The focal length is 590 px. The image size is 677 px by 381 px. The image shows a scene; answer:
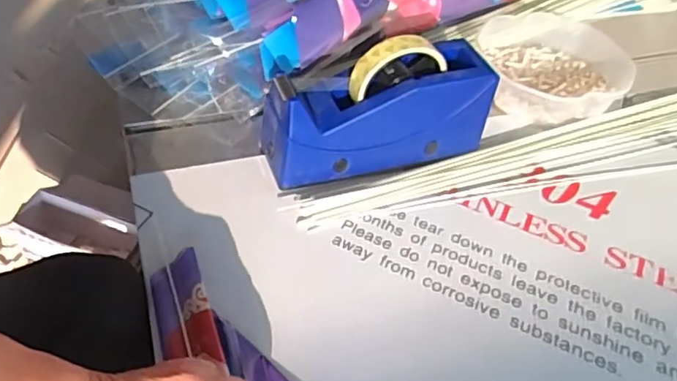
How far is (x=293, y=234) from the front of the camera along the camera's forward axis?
0.513 m

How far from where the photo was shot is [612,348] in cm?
47.8

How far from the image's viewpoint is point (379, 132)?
52.7 cm

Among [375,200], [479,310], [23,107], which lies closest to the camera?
[479,310]

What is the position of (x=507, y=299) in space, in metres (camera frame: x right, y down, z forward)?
(0.132, 0.085, 0.495)

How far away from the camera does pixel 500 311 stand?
0.487 m

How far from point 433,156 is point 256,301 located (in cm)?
22.5

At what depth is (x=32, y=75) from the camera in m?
1.249

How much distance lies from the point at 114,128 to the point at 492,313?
899 mm

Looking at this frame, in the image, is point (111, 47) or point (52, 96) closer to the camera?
point (111, 47)

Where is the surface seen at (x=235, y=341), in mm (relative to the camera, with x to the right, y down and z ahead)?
(-77, 111, 434)

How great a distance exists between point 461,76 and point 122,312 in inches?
13.57

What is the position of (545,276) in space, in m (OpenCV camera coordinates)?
(0.166, 0.069, 0.513)

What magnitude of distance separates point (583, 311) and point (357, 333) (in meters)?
0.180

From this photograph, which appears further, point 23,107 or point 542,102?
point 23,107

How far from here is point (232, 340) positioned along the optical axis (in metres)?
0.435

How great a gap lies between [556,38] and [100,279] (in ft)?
1.871

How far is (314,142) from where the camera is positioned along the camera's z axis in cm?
50.8

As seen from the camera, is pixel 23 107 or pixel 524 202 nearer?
pixel 524 202

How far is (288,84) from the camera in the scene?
50.5 centimetres

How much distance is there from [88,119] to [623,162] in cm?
97.3

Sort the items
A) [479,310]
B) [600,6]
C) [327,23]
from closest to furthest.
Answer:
1. [479,310]
2. [327,23]
3. [600,6]

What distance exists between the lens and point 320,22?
59.5 centimetres
